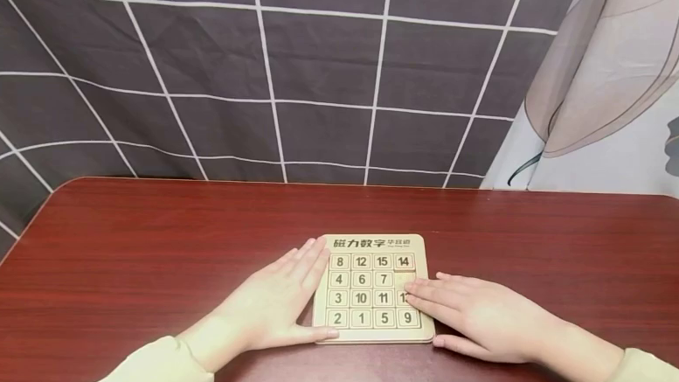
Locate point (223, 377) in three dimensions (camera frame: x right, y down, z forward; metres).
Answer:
(-0.129, 0.232, 0.466)

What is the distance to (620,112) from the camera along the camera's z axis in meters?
0.490

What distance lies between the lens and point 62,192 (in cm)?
65.0

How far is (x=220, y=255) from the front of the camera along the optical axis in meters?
0.570

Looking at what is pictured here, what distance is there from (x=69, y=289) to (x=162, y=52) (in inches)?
13.41

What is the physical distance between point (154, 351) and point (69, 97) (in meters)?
0.382

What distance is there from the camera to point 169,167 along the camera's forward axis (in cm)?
66.2

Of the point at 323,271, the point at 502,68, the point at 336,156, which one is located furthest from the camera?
the point at 336,156

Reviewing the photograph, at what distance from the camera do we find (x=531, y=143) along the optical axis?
57.7cm

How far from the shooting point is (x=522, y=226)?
599 mm

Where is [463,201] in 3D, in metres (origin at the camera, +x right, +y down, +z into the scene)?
(0.202, 0.018, 0.648)

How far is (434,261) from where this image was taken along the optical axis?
0.547 metres

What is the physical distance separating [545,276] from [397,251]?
19.9 cm

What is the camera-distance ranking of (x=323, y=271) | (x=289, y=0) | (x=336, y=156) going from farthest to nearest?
1. (x=336, y=156)
2. (x=323, y=271)
3. (x=289, y=0)

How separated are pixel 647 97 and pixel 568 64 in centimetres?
10.3

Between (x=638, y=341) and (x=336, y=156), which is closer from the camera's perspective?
(x=638, y=341)

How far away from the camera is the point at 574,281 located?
51.0 cm

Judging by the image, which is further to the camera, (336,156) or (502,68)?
(336,156)

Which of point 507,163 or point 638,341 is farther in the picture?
point 507,163

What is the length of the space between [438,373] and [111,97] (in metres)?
0.544

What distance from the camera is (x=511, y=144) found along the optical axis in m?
0.575

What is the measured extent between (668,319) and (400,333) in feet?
1.091

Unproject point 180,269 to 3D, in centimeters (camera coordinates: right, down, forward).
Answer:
(-20.7, 11.5, 55.6)
